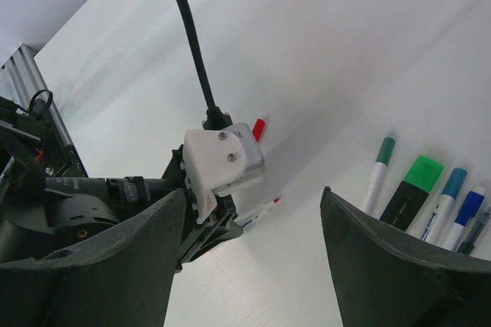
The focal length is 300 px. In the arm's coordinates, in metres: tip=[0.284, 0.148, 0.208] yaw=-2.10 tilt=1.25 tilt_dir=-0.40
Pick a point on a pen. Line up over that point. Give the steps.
Pen: pixel (379, 169)
Spot straight below the gripper: (319, 233)
Error right in the picture ≈ 0.070 m
Error up in the picture ≈ 0.064 m
Picture right, in the arm's axes = (cos(yaw), sin(yaw)) = (cos(-2.10), sin(-2.10)) = (-0.505, -0.863)
Picture up, in the arm's axes = (-sin(yaw), cos(yaw)) = (0.863, -0.505)
Move = error right * picture right + error up * picture up = 0.070 * (-0.505, -0.863) + 0.064 * (0.863, -0.505) = (0.020, -0.093) m
Target = tip + move = (0.284, 0.148) + (0.020, -0.093) = (0.304, 0.055) m
Distance to move = sqrt(0.020^2 + (-0.093)^2) = 0.095 m
Lined up before moving (within 0.02 m)? 0.095 >= 0.02, so no
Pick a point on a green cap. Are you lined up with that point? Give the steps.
Green cap: pixel (425, 172)
Spot straight below the gripper: (319, 233)
Error right in the picture ≈ 0.111 m
Error up in the picture ≈ 0.054 m
Picture right, in the arm's axes = (cos(yaw), sin(yaw)) = (cos(-2.10), sin(-2.10)) = (-0.505, -0.863)
Picture up, in the arm's axes = (-sin(yaw), cos(yaw)) = (0.863, -0.505)
Move = error right * picture right + error up * picture up = 0.111 * (-0.505, -0.863) + 0.054 * (0.863, -0.505) = (-0.009, -0.123) m
Target = tip + move = (0.284, 0.148) + (-0.009, -0.123) = (0.275, 0.025) m
Distance to move = sqrt((-0.009)^2 + (-0.123)^2) = 0.123 m
Lined up (within 0.02 m)? 0.123 >= 0.02, so no
